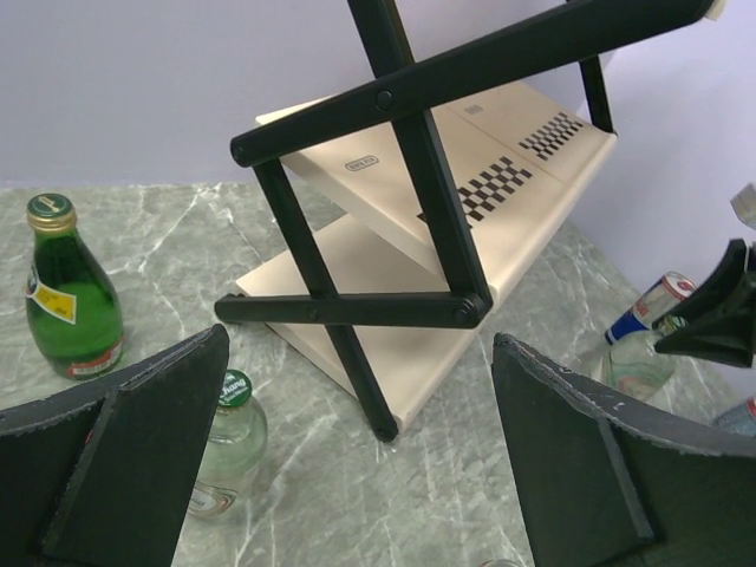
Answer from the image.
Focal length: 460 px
Question: Do we move right or left to line up with the bottom tier?
Answer: right

Question: How far must the arm move sideways so the gripper is aligned with the green bottle at (72, 300)?
Answer: 9.1 inches to the left

Question: Would the gripper still be short of the green bottle at (72, 300) after advancing 12 inches in the direction it points?
Answer: no

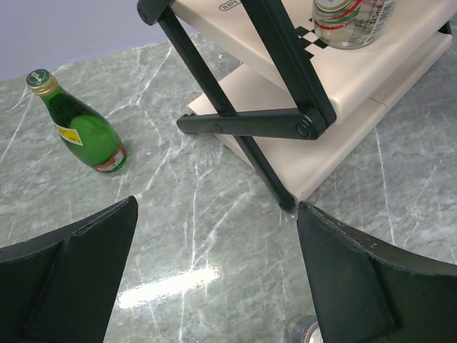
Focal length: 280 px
Question: Do we move right or left to line up with the green bottle?
Answer: left

Question: How far must the arm move sideways so the gripper is aligned with the bottom tier?
Answer: 4.6 inches to the right

Question: Would the gripper still be short of the green bottle after advancing 5 inches in the direction it points?
Answer: yes

